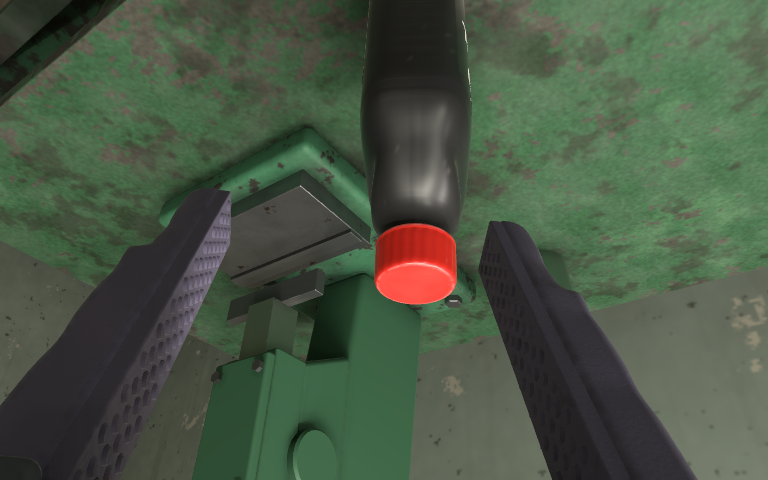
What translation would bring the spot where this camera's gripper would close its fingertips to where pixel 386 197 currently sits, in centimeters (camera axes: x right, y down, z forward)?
(0.8, -1.8, 11.3)

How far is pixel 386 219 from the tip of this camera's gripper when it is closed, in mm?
115

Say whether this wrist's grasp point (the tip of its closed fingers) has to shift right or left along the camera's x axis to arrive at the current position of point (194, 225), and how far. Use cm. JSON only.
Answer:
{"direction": "left", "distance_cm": 3.8}

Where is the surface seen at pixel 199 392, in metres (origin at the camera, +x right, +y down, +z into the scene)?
(-0.456, 0.377, 1.434)

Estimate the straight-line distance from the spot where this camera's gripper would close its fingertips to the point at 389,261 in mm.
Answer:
97

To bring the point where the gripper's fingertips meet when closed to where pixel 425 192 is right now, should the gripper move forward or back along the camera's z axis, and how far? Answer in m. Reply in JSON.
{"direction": "forward", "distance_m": 0.108}

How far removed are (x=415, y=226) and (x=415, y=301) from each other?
0.132ft

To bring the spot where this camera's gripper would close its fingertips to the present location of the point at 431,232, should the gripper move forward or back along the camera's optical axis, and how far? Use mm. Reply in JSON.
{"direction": "forward", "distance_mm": 101}

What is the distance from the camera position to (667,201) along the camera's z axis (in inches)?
22.11

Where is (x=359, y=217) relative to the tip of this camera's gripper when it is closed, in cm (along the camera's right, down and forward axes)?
(-1.6, -1.9, 38.4)

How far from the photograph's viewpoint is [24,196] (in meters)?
0.594

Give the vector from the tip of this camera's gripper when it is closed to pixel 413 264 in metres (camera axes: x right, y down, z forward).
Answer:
(0.020, 0.013, 0.091)

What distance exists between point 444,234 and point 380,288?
40 millimetres

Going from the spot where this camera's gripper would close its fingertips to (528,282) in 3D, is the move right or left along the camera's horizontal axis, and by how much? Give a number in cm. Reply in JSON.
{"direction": "right", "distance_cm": 4.1}

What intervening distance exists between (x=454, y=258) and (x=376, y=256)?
37 mm

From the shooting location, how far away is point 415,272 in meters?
0.265

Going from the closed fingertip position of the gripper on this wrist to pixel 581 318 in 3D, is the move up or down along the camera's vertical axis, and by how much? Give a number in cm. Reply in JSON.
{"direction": "down", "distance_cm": 1.9}

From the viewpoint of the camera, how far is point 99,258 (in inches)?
26.91

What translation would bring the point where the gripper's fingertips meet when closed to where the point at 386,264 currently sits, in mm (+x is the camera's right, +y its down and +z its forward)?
(8, 14, 96)

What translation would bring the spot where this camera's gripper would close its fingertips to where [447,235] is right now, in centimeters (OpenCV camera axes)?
(3.7, 0.0, 10.6)
